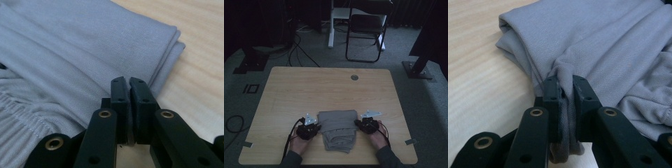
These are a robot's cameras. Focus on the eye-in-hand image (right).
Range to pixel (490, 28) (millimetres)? 146mm
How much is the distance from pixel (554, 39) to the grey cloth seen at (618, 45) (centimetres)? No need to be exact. 6cm
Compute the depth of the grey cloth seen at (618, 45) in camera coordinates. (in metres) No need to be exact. 0.14m
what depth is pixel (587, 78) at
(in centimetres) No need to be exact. 11cm
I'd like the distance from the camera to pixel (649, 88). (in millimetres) 127mm
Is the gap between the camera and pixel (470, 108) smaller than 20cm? yes
